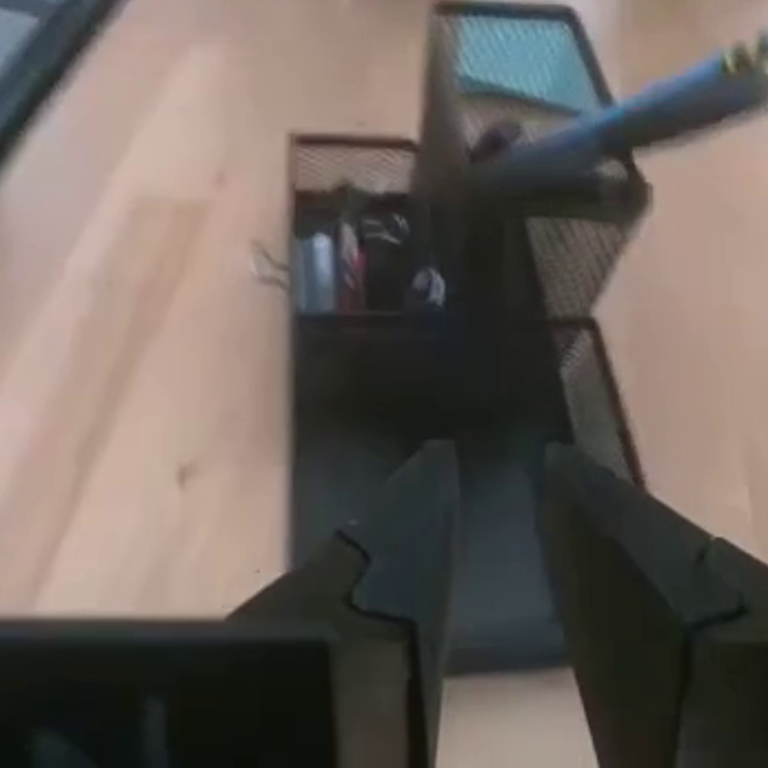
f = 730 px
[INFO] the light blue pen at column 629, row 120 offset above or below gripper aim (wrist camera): 2.0 inches up
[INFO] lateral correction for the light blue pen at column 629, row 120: right
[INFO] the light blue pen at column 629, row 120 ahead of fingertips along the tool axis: 3.9 inches
